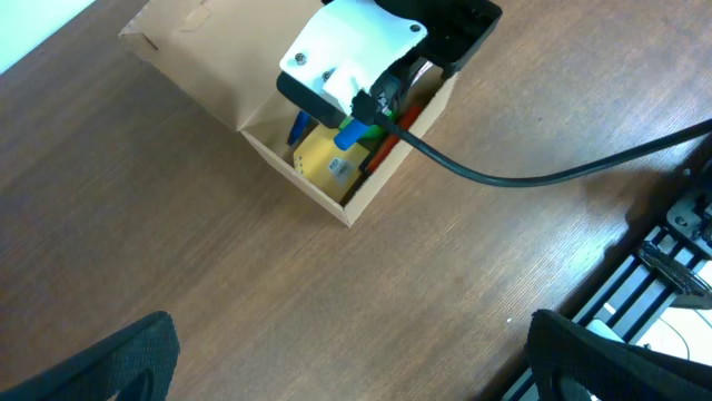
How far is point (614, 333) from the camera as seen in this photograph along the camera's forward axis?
366 millimetres

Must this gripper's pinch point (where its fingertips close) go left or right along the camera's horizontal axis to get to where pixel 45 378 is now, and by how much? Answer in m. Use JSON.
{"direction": "left", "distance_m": 0.052}

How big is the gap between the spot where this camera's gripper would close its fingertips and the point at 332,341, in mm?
334

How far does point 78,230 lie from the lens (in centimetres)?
45.0

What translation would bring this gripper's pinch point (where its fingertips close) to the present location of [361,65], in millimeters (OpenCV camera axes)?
(3, -110, 108)

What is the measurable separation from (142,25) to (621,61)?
55.3cm

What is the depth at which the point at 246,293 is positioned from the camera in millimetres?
421

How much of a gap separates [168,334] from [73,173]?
0.50m

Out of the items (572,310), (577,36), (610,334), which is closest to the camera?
(610,334)

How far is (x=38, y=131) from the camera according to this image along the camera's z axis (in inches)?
19.04

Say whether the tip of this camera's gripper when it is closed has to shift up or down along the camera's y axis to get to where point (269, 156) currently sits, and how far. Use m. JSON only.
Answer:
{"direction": "up", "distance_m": 0.078}

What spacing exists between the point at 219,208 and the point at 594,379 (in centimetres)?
43.3

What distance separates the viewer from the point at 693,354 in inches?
14.95

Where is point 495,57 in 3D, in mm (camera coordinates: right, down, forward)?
(180, -186, 466)

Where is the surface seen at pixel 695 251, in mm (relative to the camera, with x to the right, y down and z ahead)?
(362, 53, 382)

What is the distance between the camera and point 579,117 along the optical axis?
0.44m

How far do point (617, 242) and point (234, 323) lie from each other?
17.72 inches

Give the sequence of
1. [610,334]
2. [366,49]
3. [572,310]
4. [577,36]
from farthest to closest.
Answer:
[577,36]
[572,310]
[610,334]
[366,49]

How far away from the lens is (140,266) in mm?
435

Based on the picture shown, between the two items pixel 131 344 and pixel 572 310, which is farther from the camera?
pixel 572 310

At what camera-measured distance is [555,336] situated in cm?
8.4

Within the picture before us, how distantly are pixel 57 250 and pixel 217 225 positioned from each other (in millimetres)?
206

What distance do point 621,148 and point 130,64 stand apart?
0.65m

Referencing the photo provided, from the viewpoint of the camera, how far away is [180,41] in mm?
371

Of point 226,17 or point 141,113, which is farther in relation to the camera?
point 141,113

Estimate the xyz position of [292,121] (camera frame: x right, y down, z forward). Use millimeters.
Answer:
(-76, -94, 427)

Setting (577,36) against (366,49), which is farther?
(577,36)
